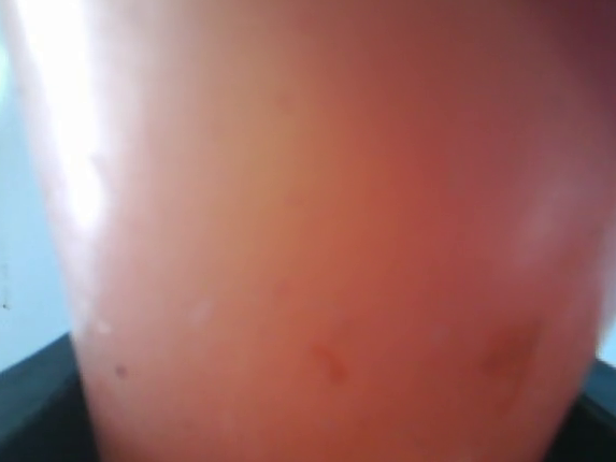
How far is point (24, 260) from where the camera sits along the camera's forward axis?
0.332 m

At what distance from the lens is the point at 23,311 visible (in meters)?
0.339

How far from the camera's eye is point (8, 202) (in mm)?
326

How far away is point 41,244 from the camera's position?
1.081ft

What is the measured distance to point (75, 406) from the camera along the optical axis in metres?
0.079

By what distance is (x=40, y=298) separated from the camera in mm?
337

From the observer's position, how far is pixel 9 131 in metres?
0.317

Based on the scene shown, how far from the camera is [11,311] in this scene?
13.34 inches
